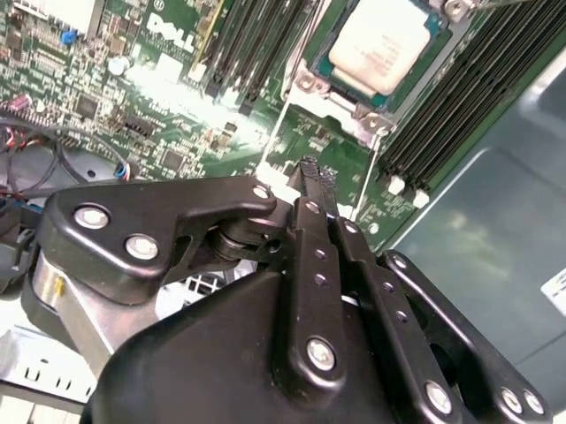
**Am I right that the spot at pixel (351, 162) is closer to the camera than the spot at pixel (543, 361), or not? Write 1 for yes and 0 for no.**
0

**Could you estimate how far the spot at pixel (519, 206) is from the camera?**
Roughly 17.7cm.

**How far apart, point to point, are the spot at pixel (448, 165) and the spot at pixel (284, 195)?**
Roughly 14.1cm.

